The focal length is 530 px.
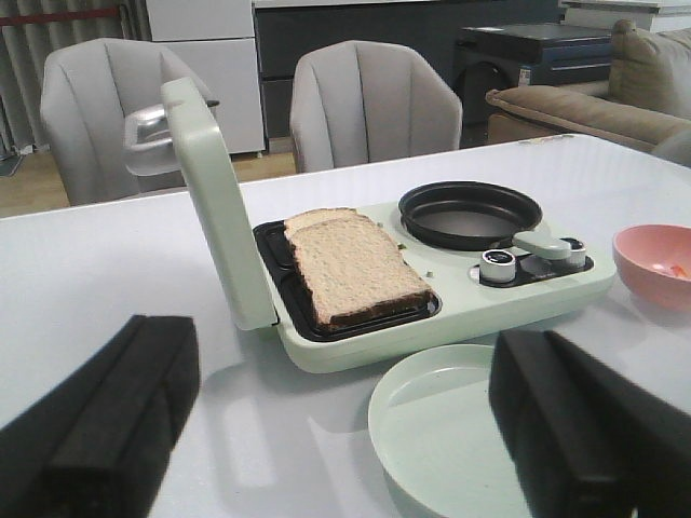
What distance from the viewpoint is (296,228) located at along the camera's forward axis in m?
0.607

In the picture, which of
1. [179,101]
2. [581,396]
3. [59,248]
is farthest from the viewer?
[59,248]

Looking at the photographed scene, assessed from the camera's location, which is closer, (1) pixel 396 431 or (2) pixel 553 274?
(1) pixel 396 431

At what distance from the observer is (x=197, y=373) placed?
108 millimetres

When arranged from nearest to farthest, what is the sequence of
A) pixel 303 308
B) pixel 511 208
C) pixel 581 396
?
pixel 581 396 → pixel 303 308 → pixel 511 208

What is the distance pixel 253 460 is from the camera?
1.334 feet

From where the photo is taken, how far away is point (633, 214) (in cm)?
79.0

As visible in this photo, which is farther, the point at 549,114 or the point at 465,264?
the point at 549,114

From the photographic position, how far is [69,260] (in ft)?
2.288

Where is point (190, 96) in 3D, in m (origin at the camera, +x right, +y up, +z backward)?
(-0.126, 0.112, -0.428)

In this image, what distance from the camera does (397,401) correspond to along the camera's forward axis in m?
0.447

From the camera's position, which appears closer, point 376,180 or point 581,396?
point 581,396

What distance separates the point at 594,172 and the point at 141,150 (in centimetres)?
83.2

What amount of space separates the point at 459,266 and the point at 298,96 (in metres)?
0.935

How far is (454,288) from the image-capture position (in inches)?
19.95

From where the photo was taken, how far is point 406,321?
461mm

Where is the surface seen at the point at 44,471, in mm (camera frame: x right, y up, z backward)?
(-38, -30, -67)

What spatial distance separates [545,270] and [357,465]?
0.266 metres

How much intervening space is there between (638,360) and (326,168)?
1015 millimetres

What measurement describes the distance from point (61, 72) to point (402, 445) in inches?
59.14

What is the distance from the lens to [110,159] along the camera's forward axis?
1.615 metres

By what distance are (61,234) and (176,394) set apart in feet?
2.528

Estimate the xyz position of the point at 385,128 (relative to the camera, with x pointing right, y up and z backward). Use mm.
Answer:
(111, 298, -1484)
